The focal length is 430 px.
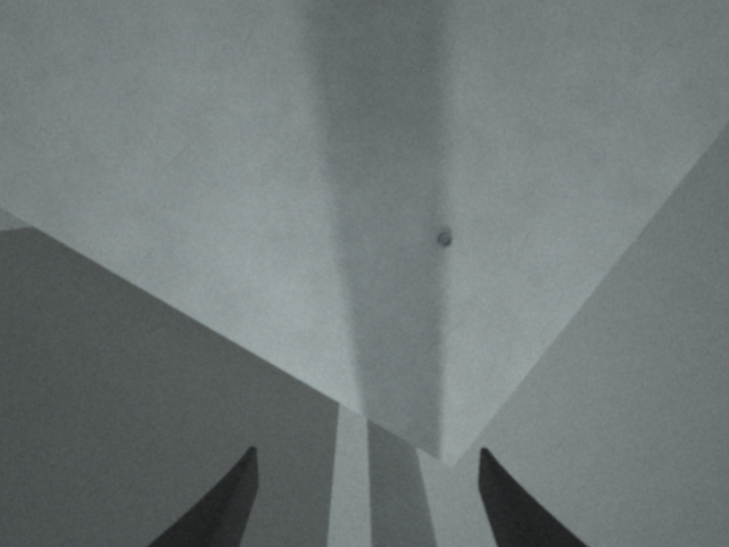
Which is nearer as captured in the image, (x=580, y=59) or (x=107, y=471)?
(x=580, y=59)

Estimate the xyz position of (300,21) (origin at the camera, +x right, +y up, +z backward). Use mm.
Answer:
(-56, 219, -377)

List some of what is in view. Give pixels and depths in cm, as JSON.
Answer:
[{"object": "nut", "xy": [449, 241], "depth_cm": 41.3}]

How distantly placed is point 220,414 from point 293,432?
0.167 metres

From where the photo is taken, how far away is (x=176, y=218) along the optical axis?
0.411 meters

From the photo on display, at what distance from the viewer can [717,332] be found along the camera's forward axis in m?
1.171

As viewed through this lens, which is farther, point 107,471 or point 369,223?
point 107,471

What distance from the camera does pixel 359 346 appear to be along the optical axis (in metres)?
0.441

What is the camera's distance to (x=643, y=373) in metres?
1.194

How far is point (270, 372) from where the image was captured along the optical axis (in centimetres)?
105.7

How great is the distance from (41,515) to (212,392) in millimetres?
380

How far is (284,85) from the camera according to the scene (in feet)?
1.271

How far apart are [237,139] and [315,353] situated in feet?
0.728

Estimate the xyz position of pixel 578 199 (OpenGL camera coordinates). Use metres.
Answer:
(0.206, 0.071, -0.412)

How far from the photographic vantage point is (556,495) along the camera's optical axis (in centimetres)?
127.6

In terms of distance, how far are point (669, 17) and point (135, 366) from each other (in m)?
0.902

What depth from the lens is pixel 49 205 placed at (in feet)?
1.334
